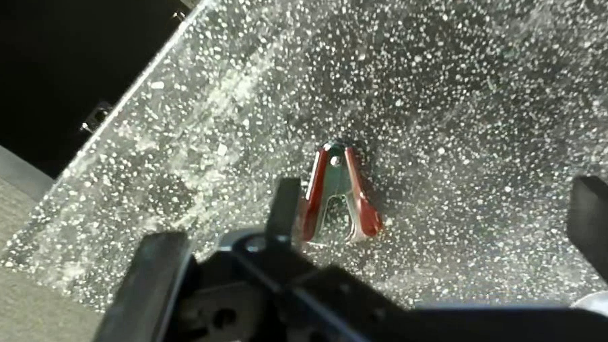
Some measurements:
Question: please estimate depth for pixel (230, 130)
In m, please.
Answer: 0.264 m

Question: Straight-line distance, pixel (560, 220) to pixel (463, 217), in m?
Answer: 0.069 m

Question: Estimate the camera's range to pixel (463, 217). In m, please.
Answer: 0.302 m

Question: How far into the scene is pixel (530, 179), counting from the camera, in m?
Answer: 0.294 m

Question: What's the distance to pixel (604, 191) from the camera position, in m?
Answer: 0.140 m

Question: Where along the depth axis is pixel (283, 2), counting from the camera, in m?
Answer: 0.238 m

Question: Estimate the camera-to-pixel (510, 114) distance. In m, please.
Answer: 0.273 m

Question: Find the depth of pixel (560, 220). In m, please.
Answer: 0.311 m

